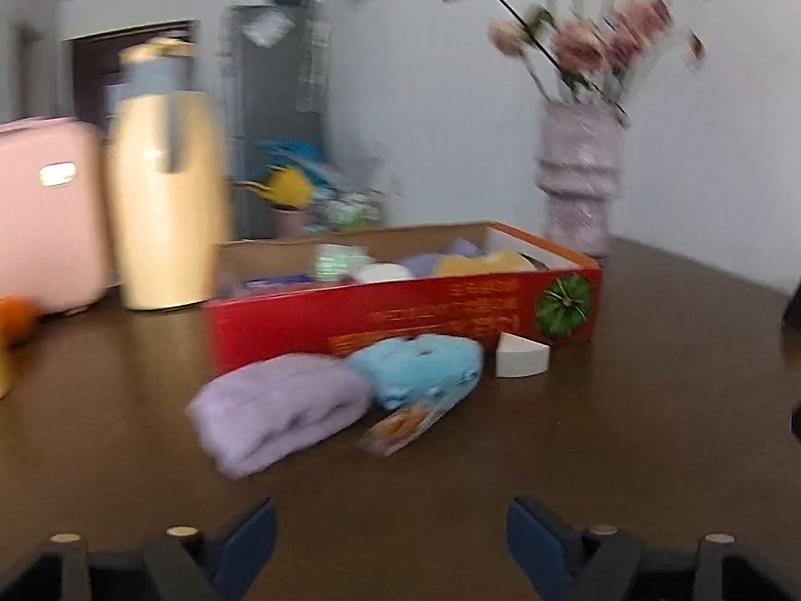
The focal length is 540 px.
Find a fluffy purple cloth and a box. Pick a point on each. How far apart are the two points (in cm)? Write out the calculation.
Fluffy purple cloth: at (267, 409), depth ~ 29.1 cm
Box: at (550, 305), depth ~ 43.7 cm
Gap in the image plane ~ 21.5 cm
Depth gap = 43.7 - 29.1 = 14.6 cm
Distance = sqrt(gap in the image plane**2 + depth gap**2) = sqrt(21.5**2 + 14.6**2) = 26.0 cm
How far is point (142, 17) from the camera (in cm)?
354.9
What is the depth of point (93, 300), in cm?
58.7
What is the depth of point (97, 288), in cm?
58.1
